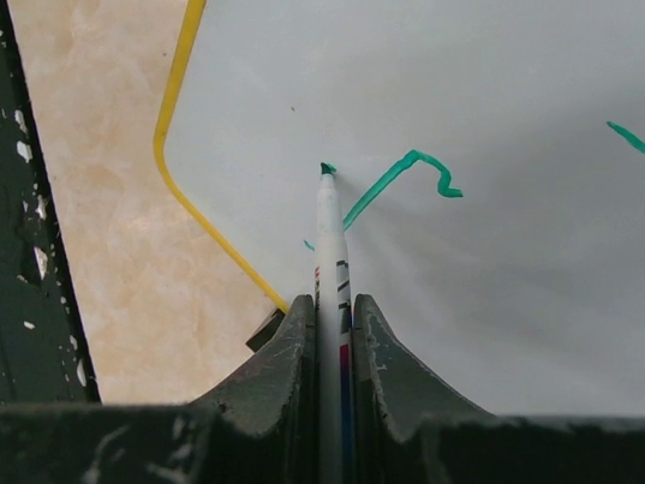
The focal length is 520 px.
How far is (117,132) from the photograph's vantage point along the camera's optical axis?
28.5 centimetres

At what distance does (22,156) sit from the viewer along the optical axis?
0.951ft

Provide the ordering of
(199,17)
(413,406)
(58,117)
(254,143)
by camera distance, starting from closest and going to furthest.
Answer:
(413,406), (199,17), (254,143), (58,117)

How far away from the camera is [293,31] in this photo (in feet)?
0.510

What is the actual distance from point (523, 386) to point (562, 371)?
2.0 cm

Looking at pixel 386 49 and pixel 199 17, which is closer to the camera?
pixel 386 49

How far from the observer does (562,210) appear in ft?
0.436

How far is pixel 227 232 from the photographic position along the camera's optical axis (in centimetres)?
25.2

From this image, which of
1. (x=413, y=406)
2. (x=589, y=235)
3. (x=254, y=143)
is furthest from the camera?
(x=254, y=143)

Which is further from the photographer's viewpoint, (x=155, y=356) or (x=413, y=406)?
(x=155, y=356)

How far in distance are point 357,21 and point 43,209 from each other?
0.226m

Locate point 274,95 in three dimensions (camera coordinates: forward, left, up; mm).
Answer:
(176, 16, 50)

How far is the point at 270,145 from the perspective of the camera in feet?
0.636

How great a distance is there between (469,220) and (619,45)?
0.212 ft

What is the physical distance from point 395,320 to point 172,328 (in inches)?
5.53

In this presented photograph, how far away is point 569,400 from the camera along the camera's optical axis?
0.172 m

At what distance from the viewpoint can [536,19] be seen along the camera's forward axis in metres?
0.110

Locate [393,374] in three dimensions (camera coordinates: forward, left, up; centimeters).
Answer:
(8.6, -1.2, -2.2)

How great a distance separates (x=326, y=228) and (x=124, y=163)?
0.172m

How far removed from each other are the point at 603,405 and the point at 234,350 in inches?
7.38

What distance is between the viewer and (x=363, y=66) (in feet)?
0.481

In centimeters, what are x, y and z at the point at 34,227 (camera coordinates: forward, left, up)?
(29.2, 15.7, 0.8)

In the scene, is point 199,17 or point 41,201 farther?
point 41,201
